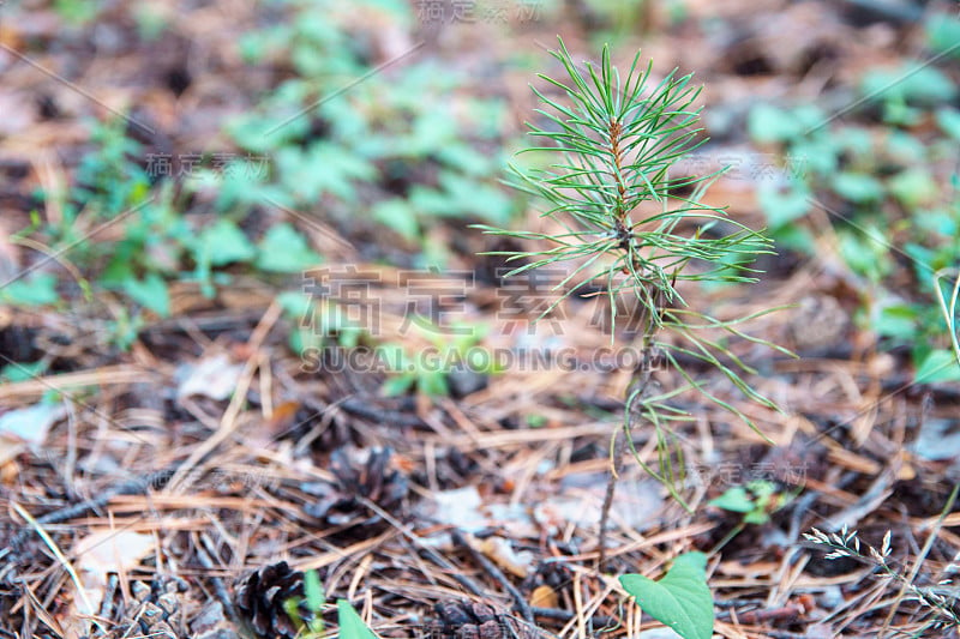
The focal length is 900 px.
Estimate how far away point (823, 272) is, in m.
0.525
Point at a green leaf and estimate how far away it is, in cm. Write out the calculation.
Pixel: (285, 251)
Edges: (258, 246), (321, 259)
Span in the image = √((321 − 258)² + (259 − 246)²) = 64 px
True span ≈ 3.5 cm
Depth = focal length × true span ÷ span in the image = 900 × 3.5 ÷ 64 = 49.2 cm
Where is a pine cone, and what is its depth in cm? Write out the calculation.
Pixel: (357, 488)
Edges: (304, 507), (402, 474)
Span in the image = √((402 − 304)² + (507 − 474)²) = 103 px
True span ≈ 4.4 cm
Depth = focal length × true span ÷ span in the image = 900 × 4.4 ÷ 103 = 38.4 cm
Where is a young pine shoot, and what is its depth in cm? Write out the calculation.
Pixel: (639, 235)
Edges: (563, 44), (685, 505)
Span in the image = √((685 − 563)² + (505 − 44)²) = 477 px
True span ≈ 17.1 cm
Depth = focal length × true span ÷ span in the image = 900 × 17.1 ÷ 477 = 32.3 cm
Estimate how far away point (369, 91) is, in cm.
60.8
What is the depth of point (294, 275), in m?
0.509
